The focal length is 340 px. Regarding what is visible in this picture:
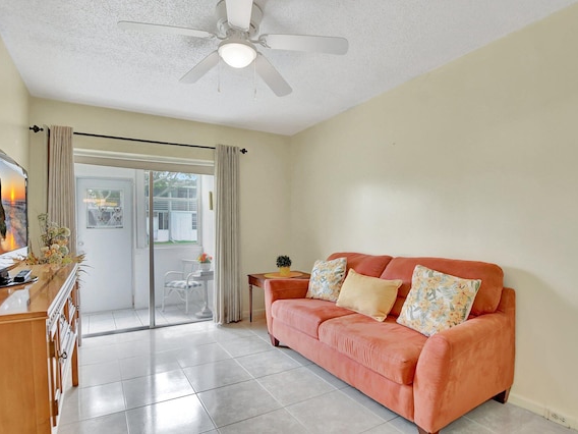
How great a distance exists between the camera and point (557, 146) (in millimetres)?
2147

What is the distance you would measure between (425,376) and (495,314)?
29.8 inches

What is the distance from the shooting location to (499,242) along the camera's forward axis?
2.44 meters

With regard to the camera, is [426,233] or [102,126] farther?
[102,126]

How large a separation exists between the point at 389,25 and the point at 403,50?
1.24ft

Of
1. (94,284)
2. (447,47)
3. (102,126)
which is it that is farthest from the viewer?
(94,284)

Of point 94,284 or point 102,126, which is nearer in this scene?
point 102,126

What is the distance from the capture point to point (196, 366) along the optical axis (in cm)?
303

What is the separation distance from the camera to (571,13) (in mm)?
2071

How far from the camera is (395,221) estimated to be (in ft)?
10.8

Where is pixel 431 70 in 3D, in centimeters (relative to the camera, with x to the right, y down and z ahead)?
(124, -127, 291)

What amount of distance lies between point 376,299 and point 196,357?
179 cm

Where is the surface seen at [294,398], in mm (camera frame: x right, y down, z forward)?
(41, 1331, 2465)

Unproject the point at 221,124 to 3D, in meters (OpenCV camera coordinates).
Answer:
(-0.90, -1.22, 4.47)

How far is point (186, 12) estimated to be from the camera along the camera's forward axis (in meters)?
2.10

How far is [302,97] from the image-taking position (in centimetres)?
352

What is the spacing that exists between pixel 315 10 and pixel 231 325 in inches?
138

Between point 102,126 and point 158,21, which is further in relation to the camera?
point 102,126

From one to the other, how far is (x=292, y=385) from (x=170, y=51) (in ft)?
9.07

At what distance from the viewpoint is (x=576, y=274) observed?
6.72 ft

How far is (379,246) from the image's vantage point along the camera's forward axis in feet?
11.4

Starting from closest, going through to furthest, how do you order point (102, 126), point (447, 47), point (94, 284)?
point (447, 47), point (102, 126), point (94, 284)

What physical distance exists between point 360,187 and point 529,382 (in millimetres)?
2212
